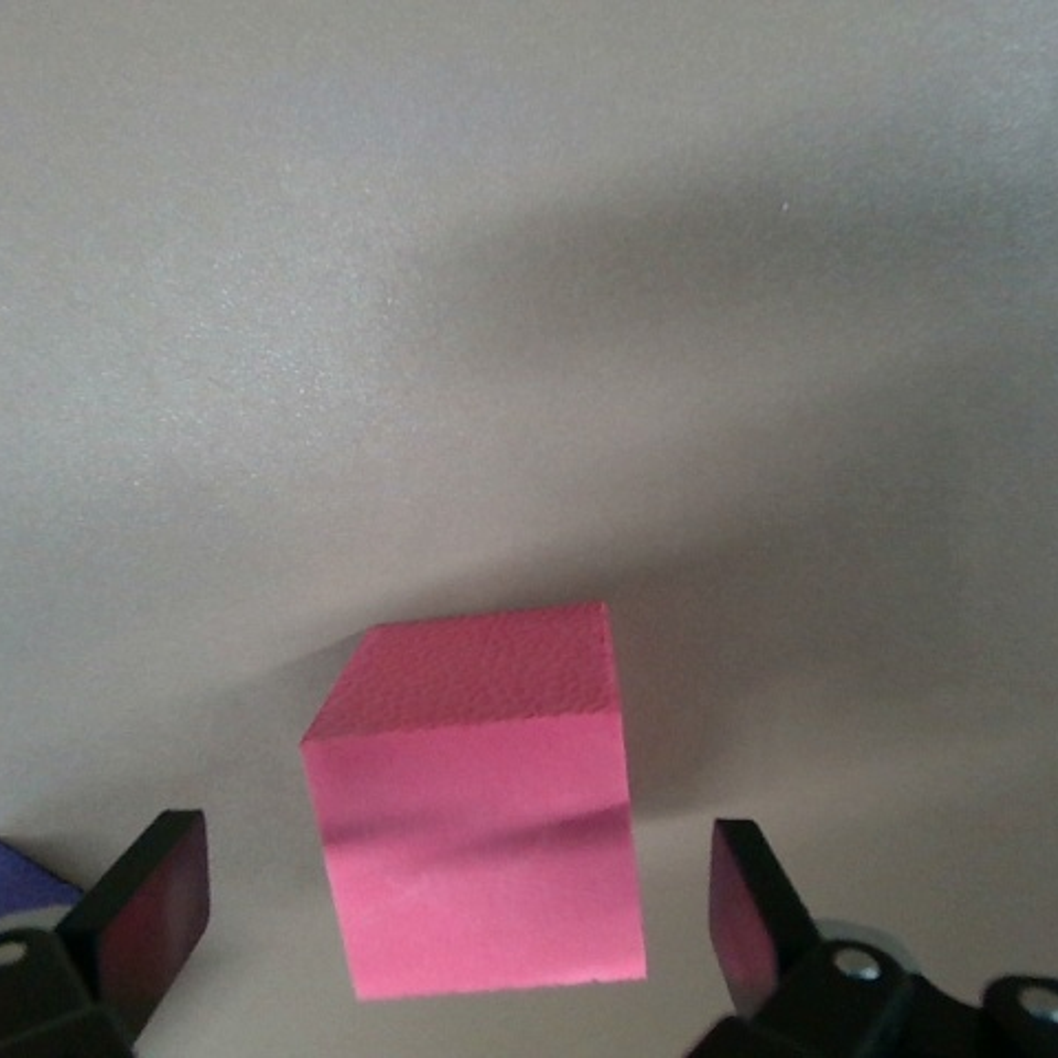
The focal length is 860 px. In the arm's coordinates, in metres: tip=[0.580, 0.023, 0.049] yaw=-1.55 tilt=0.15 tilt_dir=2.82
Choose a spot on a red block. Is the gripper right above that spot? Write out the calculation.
Red block: at (474, 827)
Spot straight below the gripper: (460, 861)
Error right in the picture ≈ 0.003 m
Error up in the picture ≈ 0.009 m
Picture right, in the arm's axes = (cos(yaw), sin(yaw)) = (cos(-1.55), sin(-1.55)) = (0.021, -1.000)
Picture up, in the arm's axes = (-sin(yaw), cos(yaw)) = (1.000, 0.021)
Move = error right · picture right + error up · picture up = 0.003 · (0.021, -1.000) + 0.009 · (1.000, 0.021) = (0.009, -0.003) m
Target = tip + move = (0.580, 0.023) + (0.009, -0.003) = (0.589, 0.020) m
Length of the move = √(0.009² + (-0.003)²) = 0.009 m
Lined up (within 0.02 m)? 0.009 < 0.02, so yes
